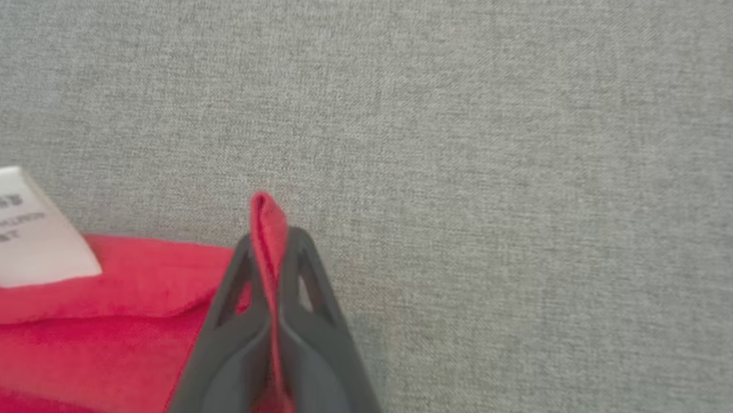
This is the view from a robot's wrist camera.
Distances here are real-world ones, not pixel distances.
The segment joining pixel (41, 33) and pixel (470, 310) has a length of 17.4 centimeters.
The segment joining pixel (649, 1) and pixel (531, 185) has a length of 7.5 centimeters.
The segment joining pixel (516, 69) and pixel (336, 98) has a length of 5.6 centimeters.
The camera is separated from pixel (41, 33) by 17.0 centimeters.
The camera is separated from pixel (470, 310) by 15.2 centimeters.
The range from the camera to pixel (57, 58) is 16.8 centimeters.
The range from the camera to pixel (649, 1) is 18.1 centimeters.
